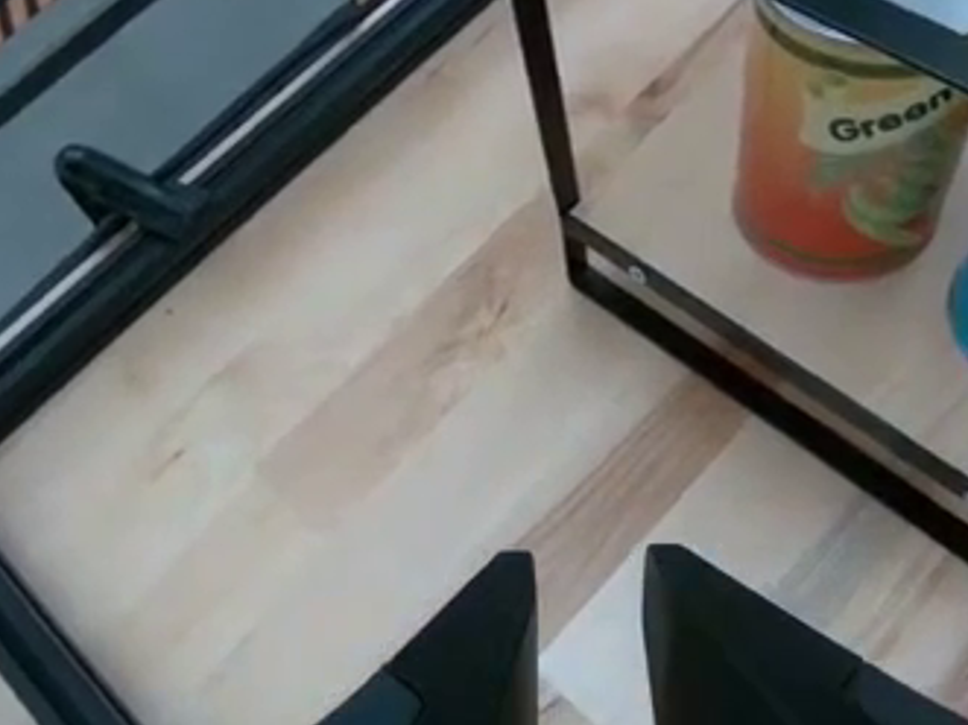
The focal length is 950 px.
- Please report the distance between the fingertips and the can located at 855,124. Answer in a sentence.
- The Euclidean distance from the gripper fingertips to the can located at 855,124 is 7.2 in.
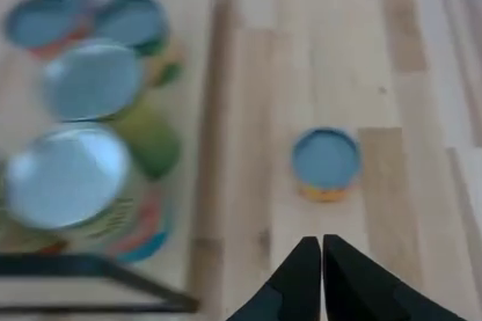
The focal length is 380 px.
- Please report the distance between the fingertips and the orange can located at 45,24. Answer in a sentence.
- The Euclidean distance from the gripper fingertips to the orange can located at 45,24 is 13.9 in.
